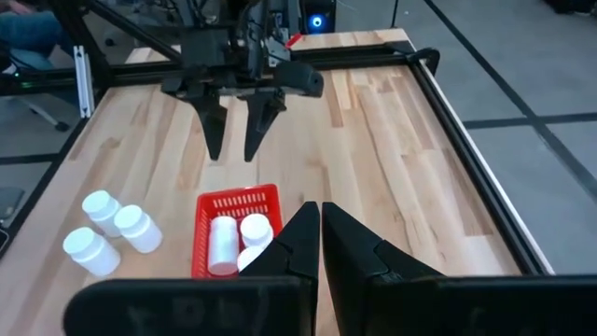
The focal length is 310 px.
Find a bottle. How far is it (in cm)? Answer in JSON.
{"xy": [133, 222], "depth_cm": 39.2}
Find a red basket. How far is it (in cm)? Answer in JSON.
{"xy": [239, 202], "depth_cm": 44.7}
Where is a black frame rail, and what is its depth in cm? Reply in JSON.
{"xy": [393, 54], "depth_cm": 73.1}
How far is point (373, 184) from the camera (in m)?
0.500
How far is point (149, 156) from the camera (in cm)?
57.1
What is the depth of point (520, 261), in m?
0.392
